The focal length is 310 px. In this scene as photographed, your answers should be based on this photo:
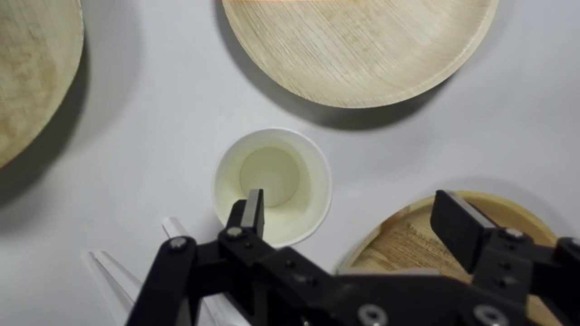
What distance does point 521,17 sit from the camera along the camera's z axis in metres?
0.300

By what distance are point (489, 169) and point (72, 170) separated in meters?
0.386

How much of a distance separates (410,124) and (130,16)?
0.270 metres

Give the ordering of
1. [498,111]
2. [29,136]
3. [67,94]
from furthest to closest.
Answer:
[498,111] > [67,94] > [29,136]

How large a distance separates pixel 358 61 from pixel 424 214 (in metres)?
0.154

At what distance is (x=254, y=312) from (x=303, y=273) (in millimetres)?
29

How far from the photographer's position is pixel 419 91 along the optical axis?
266 mm

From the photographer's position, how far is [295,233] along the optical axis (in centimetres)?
20.6

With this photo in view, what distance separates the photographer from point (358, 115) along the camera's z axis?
0.290 metres

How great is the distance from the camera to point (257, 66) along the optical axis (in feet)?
0.921

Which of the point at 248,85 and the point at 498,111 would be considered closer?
the point at 248,85

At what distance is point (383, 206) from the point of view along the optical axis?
11.61 inches

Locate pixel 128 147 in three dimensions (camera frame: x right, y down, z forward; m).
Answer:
(-0.139, -0.013, 0.274)

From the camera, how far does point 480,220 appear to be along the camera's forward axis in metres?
0.123

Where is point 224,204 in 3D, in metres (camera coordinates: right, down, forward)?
(-0.041, 0.029, 0.211)

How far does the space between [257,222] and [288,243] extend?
0.079 m

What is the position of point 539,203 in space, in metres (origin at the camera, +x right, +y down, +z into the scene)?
(0.252, 0.041, 0.308)

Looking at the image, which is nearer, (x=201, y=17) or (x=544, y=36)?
(x=201, y=17)

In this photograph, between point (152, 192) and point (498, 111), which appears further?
point (498, 111)

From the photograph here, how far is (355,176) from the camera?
11.49 inches

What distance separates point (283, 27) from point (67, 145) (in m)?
0.216

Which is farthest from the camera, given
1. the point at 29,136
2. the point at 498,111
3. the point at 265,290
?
the point at 498,111

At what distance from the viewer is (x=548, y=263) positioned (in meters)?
0.105
